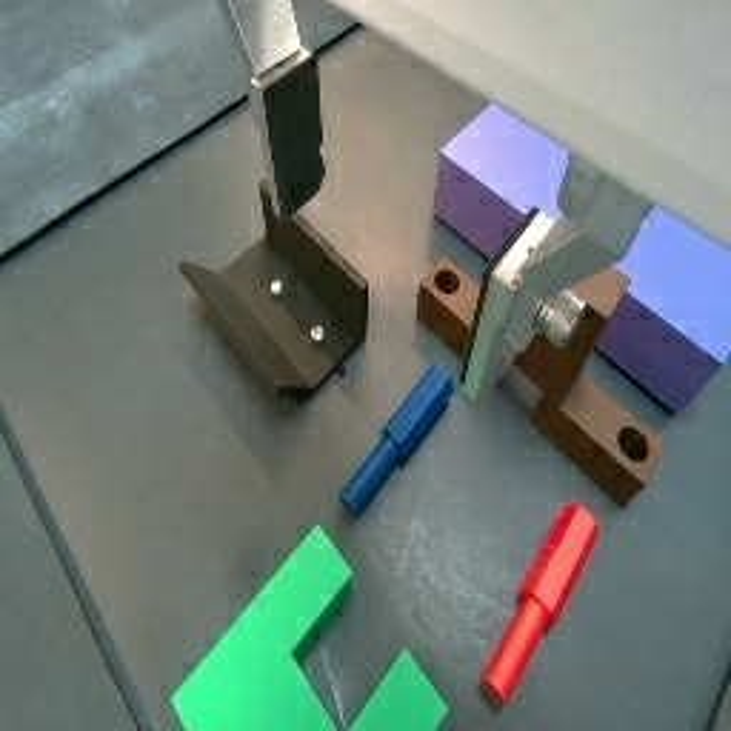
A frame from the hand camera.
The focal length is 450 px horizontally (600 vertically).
The camera sees the floor at (389, 286) at a depth of 37.5cm.
Point (246, 681) is at a depth of 22.5cm.
The range from the camera to point (175, 167) is 44.2cm.
